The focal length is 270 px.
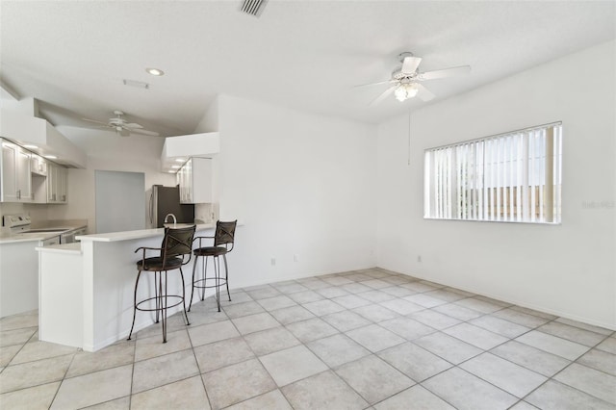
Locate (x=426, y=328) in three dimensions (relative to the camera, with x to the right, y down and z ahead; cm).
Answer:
(129, 134, 287)

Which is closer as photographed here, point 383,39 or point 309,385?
point 309,385

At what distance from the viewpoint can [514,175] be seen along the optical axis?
3.59 metres

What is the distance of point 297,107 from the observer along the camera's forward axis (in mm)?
4695

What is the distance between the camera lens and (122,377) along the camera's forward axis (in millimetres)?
2039

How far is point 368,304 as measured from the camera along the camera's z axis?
11.7 feet

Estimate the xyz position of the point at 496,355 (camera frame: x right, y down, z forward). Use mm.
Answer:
(1675, 1341, 2359)

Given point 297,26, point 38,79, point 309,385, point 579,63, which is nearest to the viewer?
point 309,385

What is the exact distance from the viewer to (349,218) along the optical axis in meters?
5.42

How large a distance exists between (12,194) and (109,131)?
108 inches

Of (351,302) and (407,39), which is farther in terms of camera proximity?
(351,302)

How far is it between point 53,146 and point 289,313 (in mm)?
4388

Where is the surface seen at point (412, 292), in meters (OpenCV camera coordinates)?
(1.60, 1.34, 4.07)

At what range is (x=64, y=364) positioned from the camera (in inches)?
87.7

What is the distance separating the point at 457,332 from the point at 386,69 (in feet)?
10.4

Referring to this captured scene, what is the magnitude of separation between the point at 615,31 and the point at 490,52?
3.54 ft

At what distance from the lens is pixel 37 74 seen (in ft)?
11.3

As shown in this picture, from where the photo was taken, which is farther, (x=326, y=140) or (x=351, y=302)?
(x=326, y=140)

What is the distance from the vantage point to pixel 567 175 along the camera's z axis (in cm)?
311

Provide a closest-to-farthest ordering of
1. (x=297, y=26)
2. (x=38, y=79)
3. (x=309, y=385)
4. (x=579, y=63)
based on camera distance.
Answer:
(x=309, y=385) → (x=297, y=26) → (x=579, y=63) → (x=38, y=79)

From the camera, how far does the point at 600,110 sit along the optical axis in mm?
2895

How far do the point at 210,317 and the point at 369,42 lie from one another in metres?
3.57

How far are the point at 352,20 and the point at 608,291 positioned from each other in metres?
3.86
